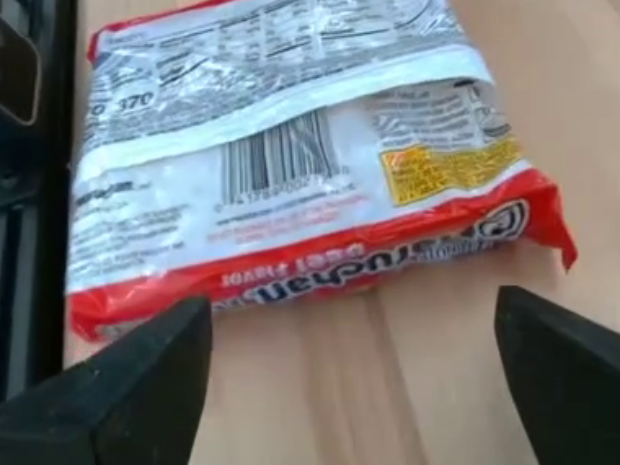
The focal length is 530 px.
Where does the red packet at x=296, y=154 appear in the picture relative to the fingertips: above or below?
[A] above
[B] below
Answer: [A] above
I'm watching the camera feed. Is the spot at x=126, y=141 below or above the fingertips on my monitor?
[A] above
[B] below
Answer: [A] above
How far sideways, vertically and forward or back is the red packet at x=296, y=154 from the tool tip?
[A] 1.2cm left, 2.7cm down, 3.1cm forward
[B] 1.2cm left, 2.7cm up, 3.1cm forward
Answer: [B] 1.2cm left, 2.7cm up, 3.1cm forward
